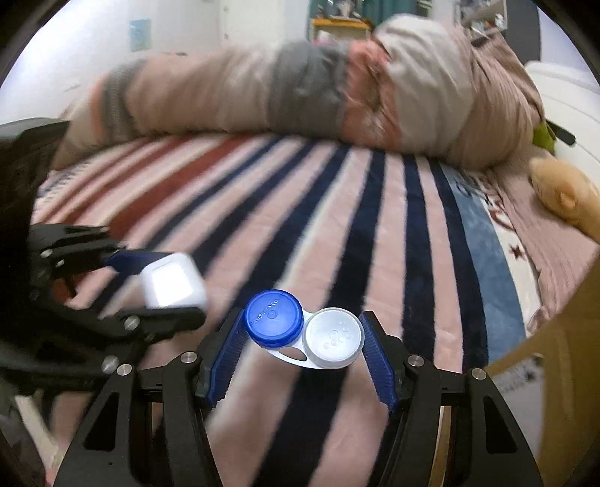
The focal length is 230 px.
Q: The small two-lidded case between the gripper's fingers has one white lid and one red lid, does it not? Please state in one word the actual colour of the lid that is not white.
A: Blue
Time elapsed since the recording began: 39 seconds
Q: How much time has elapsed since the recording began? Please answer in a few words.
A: 39 seconds
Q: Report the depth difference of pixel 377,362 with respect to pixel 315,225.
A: -16.6 centimeters
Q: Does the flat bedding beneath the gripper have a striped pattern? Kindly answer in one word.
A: Yes
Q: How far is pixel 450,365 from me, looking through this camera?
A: 13.8 centimeters
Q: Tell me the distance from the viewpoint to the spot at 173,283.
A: 13.2 centimeters
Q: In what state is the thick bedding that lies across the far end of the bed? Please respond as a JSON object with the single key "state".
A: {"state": "rolled up"}
